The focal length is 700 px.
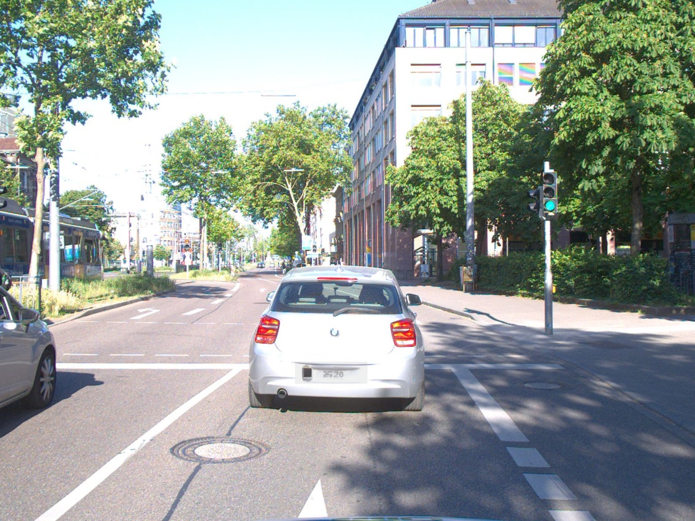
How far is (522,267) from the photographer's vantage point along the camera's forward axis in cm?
2859

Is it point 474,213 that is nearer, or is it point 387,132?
point 474,213

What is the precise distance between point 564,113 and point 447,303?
760 cm

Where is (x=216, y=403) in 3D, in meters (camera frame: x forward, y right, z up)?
(7.25, -1.35, -1.41)

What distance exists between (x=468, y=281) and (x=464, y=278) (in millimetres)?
252

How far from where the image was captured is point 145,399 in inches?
294

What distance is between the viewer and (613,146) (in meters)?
20.8

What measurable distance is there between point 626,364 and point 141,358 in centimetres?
727

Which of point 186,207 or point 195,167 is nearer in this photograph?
point 195,167

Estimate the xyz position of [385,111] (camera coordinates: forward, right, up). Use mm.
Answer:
(64129, 3508, 12997)

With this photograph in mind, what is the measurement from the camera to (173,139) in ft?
195

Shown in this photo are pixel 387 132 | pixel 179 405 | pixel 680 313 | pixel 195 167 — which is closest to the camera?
pixel 179 405

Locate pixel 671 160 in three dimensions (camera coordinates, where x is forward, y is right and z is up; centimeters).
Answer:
(1958, 907, 266)

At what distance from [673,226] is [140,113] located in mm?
18667

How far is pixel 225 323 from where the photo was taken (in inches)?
674

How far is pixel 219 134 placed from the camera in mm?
59093

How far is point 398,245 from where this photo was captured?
58.1 meters

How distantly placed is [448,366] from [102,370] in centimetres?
485

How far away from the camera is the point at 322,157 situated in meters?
77.2

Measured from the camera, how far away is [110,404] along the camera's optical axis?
721 cm

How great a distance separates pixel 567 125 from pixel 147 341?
549 inches

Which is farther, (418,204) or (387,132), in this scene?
(387,132)

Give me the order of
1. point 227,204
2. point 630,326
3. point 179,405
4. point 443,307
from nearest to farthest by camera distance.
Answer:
point 179,405 → point 630,326 → point 443,307 → point 227,204
